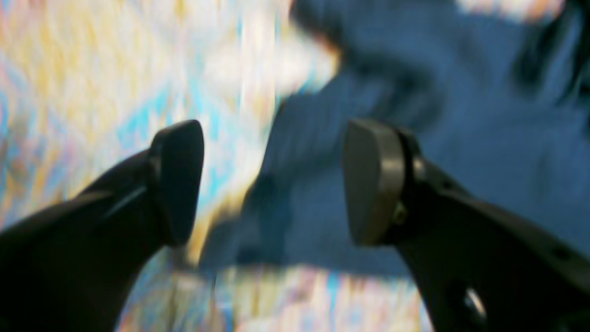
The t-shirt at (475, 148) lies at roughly 26.4 cm from the camera.
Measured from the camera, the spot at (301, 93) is 24.5 cm away.
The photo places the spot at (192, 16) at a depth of 22.7 cm.
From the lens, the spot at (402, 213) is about 8.4 cm away.
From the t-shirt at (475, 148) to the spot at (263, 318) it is 22.7 cm.
